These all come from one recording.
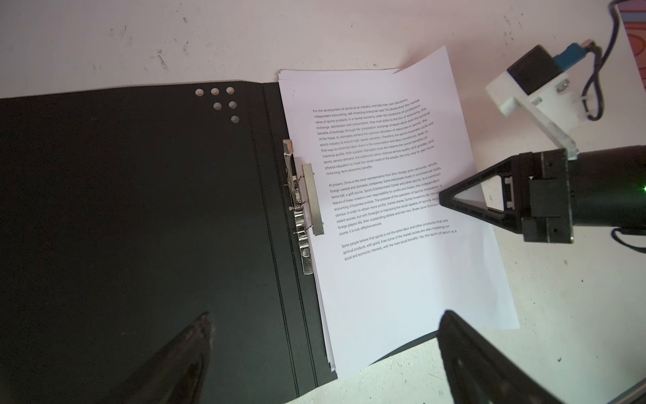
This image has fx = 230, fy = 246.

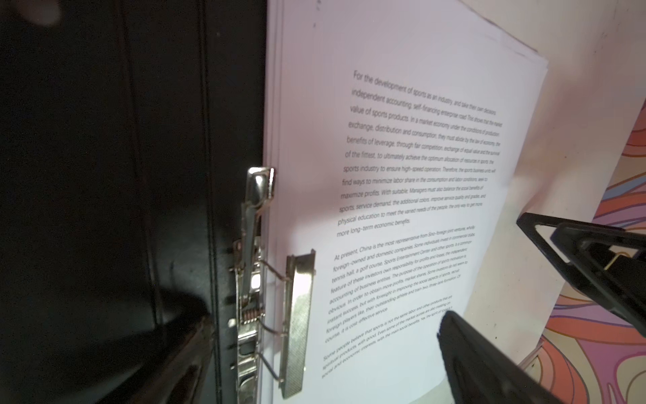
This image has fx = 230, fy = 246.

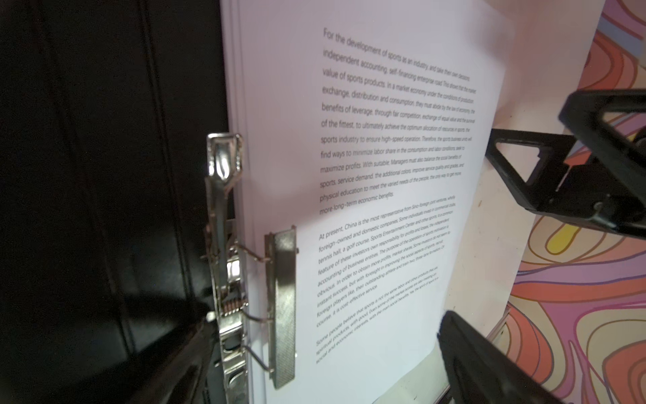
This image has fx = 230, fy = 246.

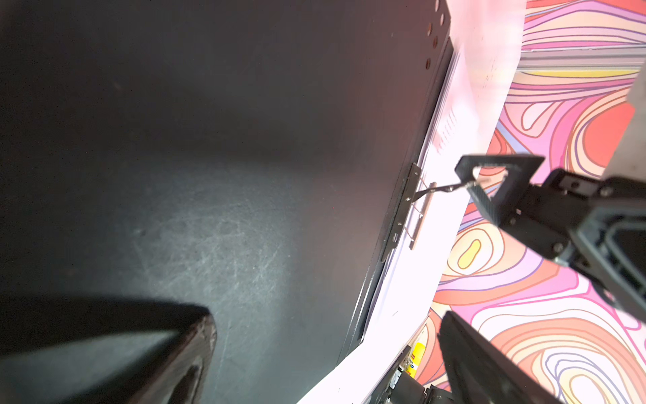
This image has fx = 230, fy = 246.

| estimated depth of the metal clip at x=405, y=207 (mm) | 225 |
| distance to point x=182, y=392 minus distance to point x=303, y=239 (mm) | -44 |
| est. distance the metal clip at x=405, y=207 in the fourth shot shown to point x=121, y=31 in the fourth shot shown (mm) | 219 |
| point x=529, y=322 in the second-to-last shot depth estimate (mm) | 546 |
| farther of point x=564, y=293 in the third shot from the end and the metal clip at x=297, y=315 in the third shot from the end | point x=564, y=293 in the third shot from the end |
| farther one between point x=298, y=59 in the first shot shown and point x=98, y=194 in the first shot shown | point x=298, y=59 in the first shot shown |
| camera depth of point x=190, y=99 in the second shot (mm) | 73 |
